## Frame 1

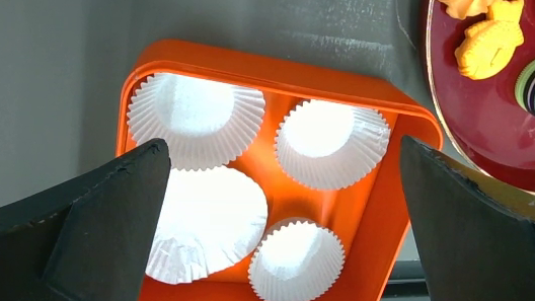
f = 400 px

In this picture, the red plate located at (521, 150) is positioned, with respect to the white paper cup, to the right.
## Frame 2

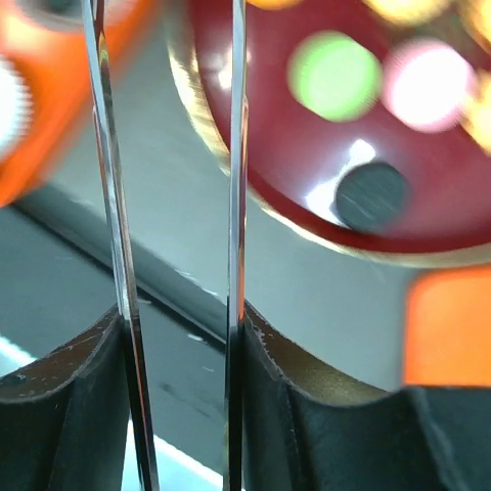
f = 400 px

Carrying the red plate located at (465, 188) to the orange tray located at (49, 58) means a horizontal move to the left in the frame.
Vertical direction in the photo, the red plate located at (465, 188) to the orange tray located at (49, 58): up.
